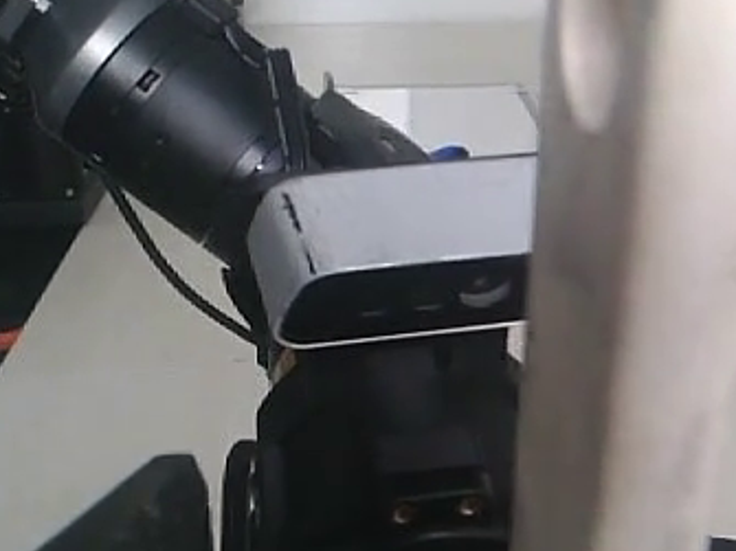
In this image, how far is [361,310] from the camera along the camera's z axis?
0.193m

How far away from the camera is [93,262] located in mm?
1031

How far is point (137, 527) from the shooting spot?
10.1cm

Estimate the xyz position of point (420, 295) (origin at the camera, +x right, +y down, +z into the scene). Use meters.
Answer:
(0.009, 0.004, 0.191)

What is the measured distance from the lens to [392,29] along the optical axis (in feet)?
6.219

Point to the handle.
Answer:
[675, 185]

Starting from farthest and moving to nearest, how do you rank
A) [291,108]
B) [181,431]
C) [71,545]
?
[181,431] > [291,108] > [71,545]

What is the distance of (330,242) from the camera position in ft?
0.616

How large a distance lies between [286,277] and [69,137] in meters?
0.096

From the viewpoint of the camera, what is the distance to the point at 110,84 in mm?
252

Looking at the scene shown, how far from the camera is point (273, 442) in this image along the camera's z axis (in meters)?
0.206

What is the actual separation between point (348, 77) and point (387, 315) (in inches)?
56.49

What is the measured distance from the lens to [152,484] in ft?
0.357

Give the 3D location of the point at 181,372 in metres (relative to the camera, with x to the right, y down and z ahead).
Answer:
(-0.137, 0.071, 0.835)

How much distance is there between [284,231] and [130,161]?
0.257 feet

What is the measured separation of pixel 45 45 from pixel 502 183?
12.4 cm

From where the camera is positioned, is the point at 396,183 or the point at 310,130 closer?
the point at 396,183

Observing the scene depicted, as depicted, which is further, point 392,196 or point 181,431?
point 181,431
